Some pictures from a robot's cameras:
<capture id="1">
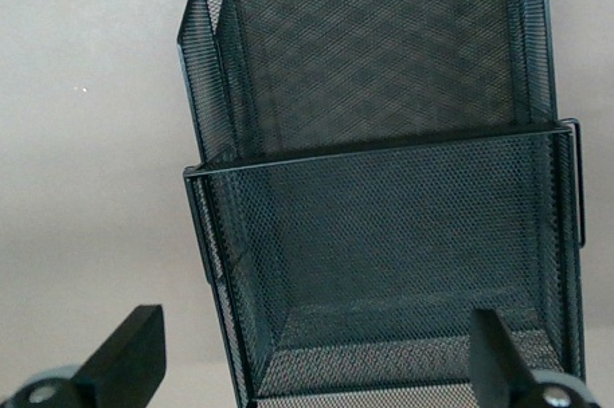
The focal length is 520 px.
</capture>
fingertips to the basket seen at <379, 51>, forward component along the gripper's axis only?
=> approximately 30.7 cm
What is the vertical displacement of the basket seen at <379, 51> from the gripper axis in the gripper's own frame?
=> 9.6 cm up
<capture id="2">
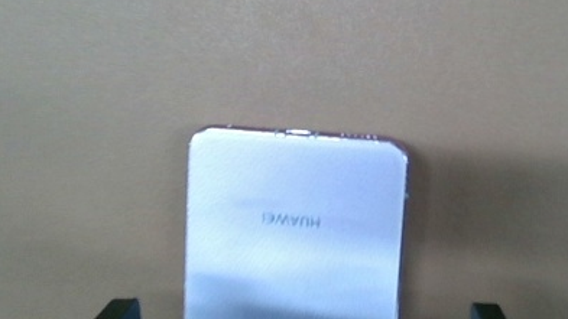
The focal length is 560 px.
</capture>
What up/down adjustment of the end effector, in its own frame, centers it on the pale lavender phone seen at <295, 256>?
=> 0.9 cm up
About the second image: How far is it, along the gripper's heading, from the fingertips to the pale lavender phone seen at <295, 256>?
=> approximately 2.6 cm
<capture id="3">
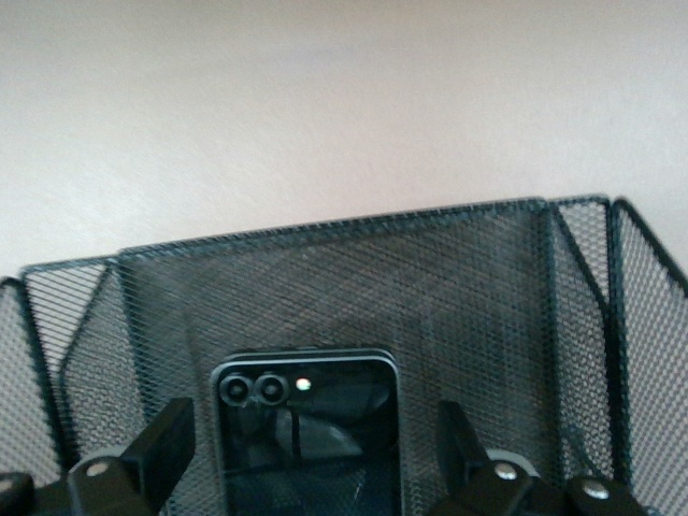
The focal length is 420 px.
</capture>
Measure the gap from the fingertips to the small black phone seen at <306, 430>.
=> approximately 1.1 cm
